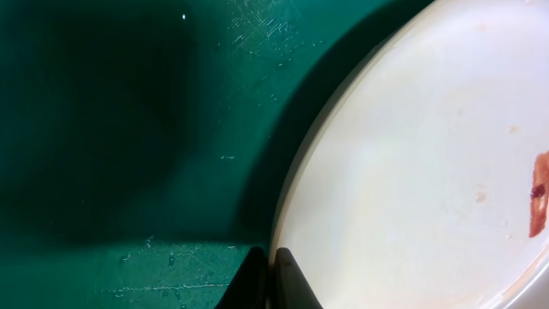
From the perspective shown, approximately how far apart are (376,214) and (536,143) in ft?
0.254

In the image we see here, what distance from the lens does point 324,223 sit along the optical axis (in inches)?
4.19

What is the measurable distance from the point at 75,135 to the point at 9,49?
0.91 inches

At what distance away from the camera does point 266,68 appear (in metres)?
0.086

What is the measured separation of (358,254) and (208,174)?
66mm

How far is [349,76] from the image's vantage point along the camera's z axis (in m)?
0.095

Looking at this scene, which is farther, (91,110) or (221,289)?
(221,289)

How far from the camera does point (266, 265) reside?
0.088 m

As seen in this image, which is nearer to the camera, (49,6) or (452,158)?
(49,6)

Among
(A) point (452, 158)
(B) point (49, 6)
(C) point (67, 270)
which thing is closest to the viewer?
(B) point (49, 6)

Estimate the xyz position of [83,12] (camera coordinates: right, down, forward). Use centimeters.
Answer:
(-4.5, -3.3, 6.9)

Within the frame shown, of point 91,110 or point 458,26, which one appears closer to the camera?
point 91,110

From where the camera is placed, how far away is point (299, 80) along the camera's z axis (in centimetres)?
9.0

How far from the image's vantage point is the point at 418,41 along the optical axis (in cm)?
9.7

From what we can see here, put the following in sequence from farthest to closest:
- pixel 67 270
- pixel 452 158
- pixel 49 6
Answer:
pixel 452 158 → pixel 67 270 → pixel 49 6

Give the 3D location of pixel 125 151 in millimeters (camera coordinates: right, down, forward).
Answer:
(-41, -1, 82)

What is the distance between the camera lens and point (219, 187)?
0.307 ft

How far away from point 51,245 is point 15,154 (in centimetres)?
2.8

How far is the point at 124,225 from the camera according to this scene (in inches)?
3.48

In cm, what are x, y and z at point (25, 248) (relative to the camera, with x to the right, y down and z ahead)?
(-7.0, 2.6, 8.2)

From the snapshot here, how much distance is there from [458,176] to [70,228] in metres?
0.137

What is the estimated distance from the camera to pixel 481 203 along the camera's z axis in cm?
12.8

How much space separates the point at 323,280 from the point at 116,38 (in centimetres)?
10.3
